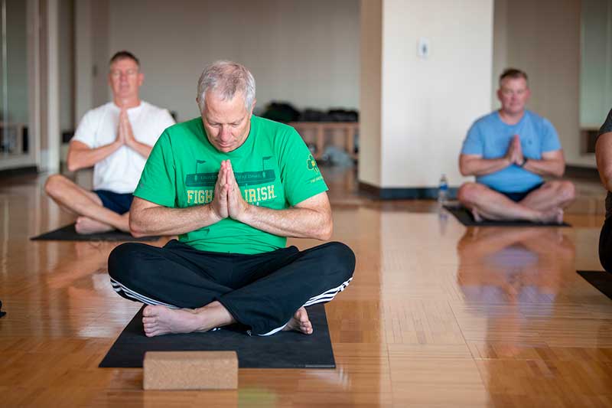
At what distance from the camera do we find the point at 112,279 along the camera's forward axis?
2619 millimetres

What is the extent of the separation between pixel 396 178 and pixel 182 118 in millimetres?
6658

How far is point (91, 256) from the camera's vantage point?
164 inches

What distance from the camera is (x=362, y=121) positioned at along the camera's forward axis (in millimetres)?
7852

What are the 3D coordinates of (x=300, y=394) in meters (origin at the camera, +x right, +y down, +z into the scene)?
(-0.02, 0.51, 2.16)

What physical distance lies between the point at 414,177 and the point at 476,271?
3474mm

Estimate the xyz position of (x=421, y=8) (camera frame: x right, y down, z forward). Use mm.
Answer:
(1015, -1709, 7102)

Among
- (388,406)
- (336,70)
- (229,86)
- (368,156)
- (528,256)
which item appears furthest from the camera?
(336,70)

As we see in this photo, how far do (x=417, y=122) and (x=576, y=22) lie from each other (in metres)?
3.63

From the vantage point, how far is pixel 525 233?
5020 millimetres

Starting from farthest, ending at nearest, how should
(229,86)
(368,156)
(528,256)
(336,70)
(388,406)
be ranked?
(336,70) → (368,156) → (528,256) → (229,86) → (388,406)

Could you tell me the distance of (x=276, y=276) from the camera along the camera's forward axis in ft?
8.30

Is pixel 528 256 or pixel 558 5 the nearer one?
pixel 528 256

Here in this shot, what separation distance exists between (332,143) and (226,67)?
9741mm

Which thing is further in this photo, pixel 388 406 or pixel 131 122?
pixel 131 122

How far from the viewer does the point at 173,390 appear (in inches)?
86.4

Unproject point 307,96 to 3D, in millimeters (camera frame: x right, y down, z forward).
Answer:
(31, -1749, 13148)

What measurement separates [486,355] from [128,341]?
3.72ft

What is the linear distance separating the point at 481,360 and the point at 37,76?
317 inches

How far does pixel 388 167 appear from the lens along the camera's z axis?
7281 millimetres

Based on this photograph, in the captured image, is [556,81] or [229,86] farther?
[556,81]

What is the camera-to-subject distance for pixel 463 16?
281 inches

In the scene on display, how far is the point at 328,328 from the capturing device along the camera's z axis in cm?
281
